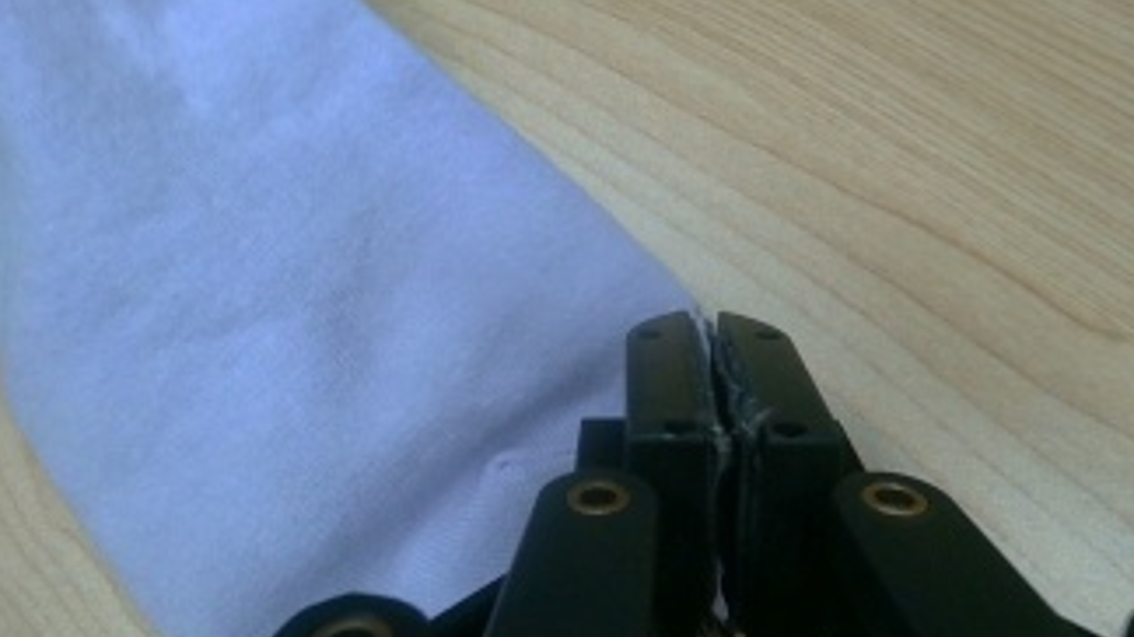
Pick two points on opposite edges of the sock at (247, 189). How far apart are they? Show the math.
Physical span: about 9.8 cm
Opposite edges: (29, 435), (390, 30)
Apparent span = sqrt((390 - 29)^2 + (435 - 30)^2) = 543 px
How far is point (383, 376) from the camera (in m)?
0.12
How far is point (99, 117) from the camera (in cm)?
13.4
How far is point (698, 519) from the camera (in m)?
0.08
